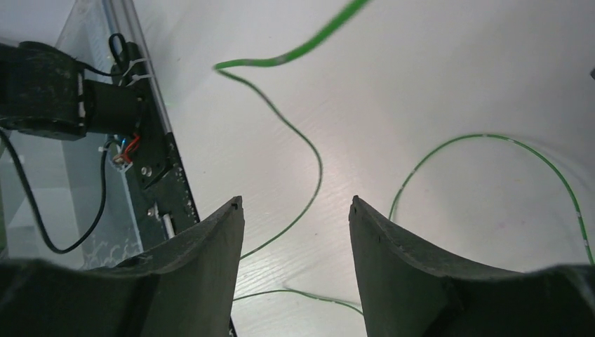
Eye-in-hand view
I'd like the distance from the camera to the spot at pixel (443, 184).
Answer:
Roughly 7.7 in
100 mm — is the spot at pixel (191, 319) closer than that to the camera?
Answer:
Yes
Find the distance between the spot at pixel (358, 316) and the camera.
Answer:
Roughly 8.9 in
